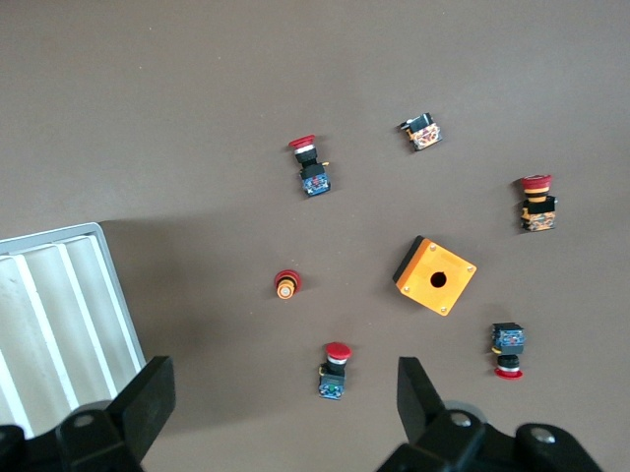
Find the depth of the spot at (171,157). Use m.
About 0.529 meters
Give me the range from the camera to the spot at (431,218). Use m.
About 0.544 meters
What's the depth of the spot at (138,245) in this frame? Use m.
About 0.550 meters
Can you see whether the spot at (566,367) or the spot at (433,263) is farther from the camera?
The spot at (566,367)
distance the spot at (433,263) and the spot at (431,218)
Use m.
About 0.081 meters
Could you estimate how far the spot at (324,79) is from the camera? Use m.
About 0.511 meters
Under 0.28 meters from the camera, the spot at (61,121)? (Y/N)
N
